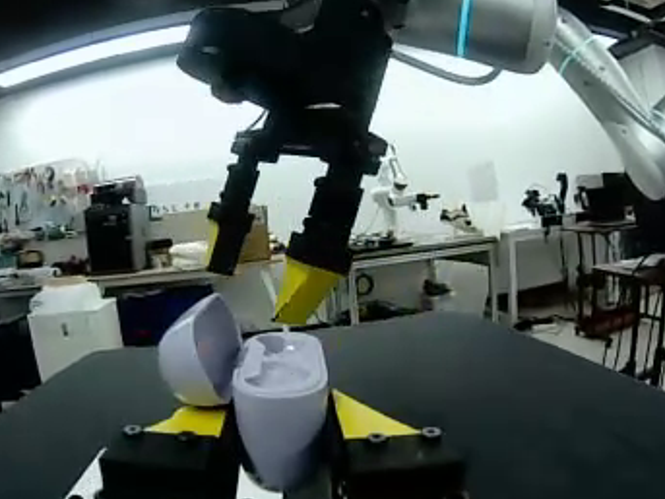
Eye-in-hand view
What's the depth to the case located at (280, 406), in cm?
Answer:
about 9.6 cm
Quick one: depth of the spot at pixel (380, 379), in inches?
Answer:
about 17.9 in
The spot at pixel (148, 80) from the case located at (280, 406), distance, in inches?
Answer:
about 136.8 in
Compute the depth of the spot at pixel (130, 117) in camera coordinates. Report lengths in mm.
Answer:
about 2882 mm
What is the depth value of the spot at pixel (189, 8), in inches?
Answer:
about 99.8 in
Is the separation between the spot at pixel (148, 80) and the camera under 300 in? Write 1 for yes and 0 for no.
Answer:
1
